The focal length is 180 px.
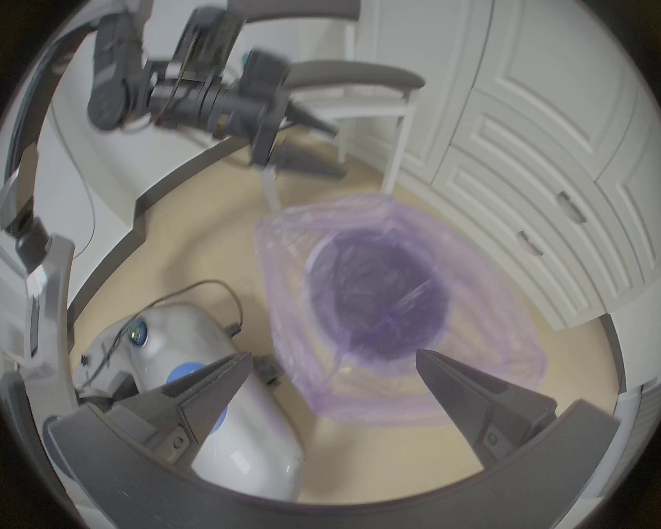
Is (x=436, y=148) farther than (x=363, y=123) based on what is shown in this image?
No

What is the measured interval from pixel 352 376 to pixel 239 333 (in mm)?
319

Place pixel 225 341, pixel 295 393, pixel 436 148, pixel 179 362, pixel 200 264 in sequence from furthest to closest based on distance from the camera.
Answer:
1. pixel 200 264
2. pixel 436 148
3. pixel 295 393
4. pixel 225 341
5. pixel 179 362

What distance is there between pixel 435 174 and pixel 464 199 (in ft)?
0.442

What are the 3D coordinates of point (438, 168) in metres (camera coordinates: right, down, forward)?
(0.374, -0.336, 0.514)

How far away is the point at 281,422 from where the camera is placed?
18.0 cm

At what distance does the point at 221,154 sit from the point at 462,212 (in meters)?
1.258

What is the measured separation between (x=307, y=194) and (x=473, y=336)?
758 mm

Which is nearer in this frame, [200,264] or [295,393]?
[295,393]

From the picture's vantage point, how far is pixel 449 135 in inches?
16.01

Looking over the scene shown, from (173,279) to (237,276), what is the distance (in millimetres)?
280

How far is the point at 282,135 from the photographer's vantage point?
3.130 feet

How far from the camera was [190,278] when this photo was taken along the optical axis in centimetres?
52.1

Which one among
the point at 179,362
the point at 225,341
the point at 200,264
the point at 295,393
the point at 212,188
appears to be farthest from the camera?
the point at 212,188

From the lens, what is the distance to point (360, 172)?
0.743m

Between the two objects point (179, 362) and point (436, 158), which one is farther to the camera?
point (436, 158)

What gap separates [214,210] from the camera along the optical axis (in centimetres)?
66.9

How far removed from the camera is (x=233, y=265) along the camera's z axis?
21.28 inches

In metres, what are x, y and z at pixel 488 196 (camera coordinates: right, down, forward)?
(0.497, -0.217, 0.424)

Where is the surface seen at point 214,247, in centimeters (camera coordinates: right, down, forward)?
(-42.1, -6.4, 57.7)

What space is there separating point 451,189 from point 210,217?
3.087 ft

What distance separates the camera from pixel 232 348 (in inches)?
9.12

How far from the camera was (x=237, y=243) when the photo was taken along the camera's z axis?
58.1 centimetres
